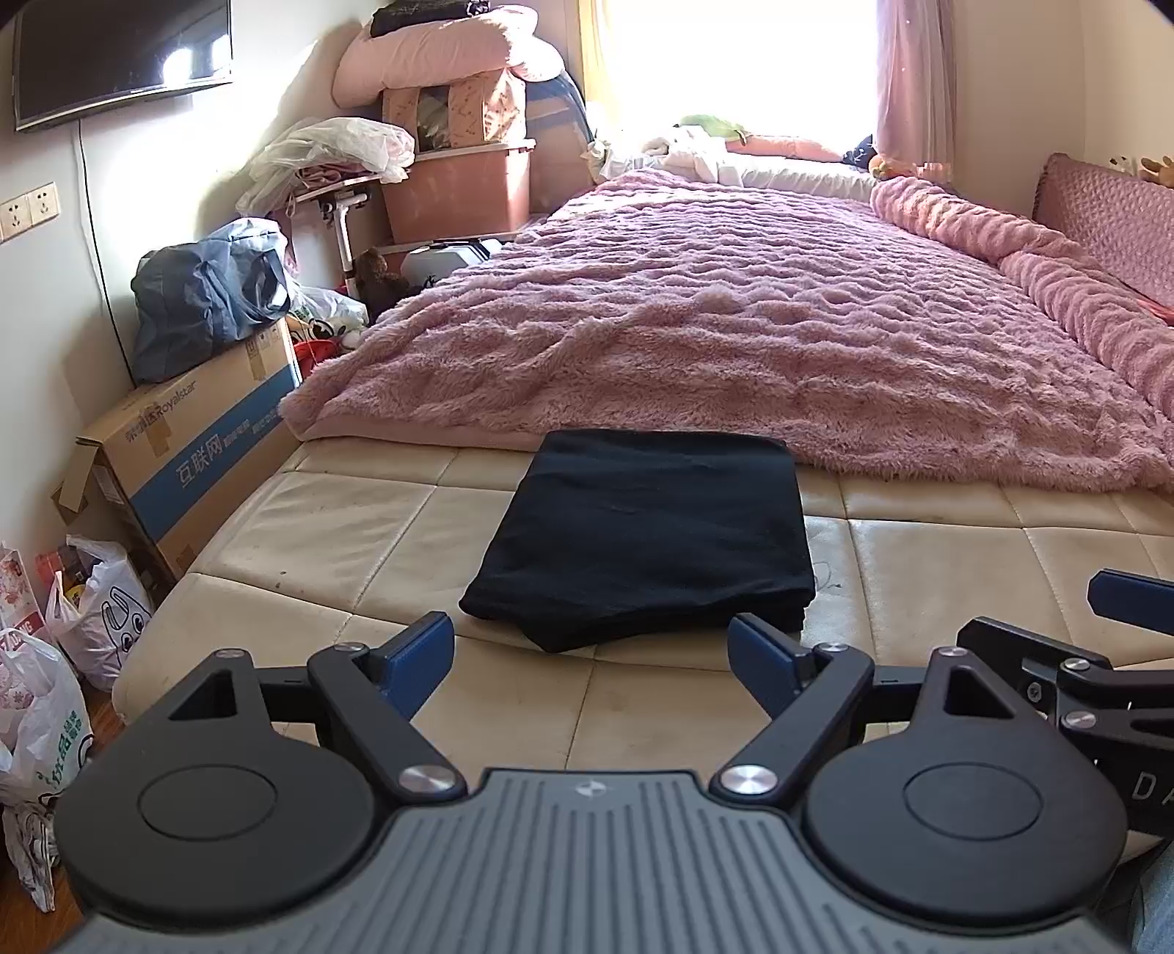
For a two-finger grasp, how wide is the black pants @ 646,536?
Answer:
24.8 centimeters
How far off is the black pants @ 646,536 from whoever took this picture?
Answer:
40.4 centimeters
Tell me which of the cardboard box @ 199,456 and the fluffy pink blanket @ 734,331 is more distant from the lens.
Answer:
the cardboard box
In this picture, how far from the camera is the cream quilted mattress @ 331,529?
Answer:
47.8 centimeters
